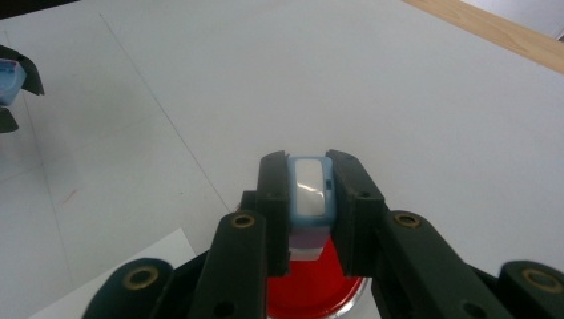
<question>Which is nearer in depth, the surface at 238,65 or the surface at 325,165?
[A] the surface at 325,165
[B] the surface at 238,65</question>
<answer>A</answer>
<question>Which is nearer in depth, the surface at 145,47 or the surface at 563,125?
[A] the surface at 563,125
[B] the surface at 145,47</question>
<answer>A</answer>
<question>Which is nearer in depth, the surface at 268,146 or the surface at 321,172?
[A] the surface at 268,146
[B] the surface at 321,172</question>
<answer>B</answer>
<question>is the camera less than 100 millimeters away from the surface at 428,83
[A] No
[B] Yes</question>
<answer>A</answer>
